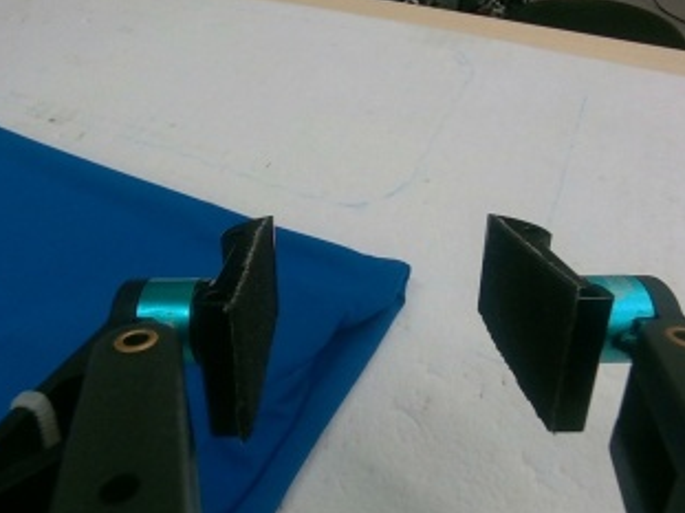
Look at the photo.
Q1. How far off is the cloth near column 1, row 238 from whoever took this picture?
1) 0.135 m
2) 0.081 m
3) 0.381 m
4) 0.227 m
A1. 4)

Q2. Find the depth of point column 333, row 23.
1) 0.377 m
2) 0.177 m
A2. 1)

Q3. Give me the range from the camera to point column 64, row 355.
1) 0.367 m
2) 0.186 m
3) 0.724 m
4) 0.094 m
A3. 2)

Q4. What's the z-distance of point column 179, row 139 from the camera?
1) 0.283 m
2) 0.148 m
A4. 1)

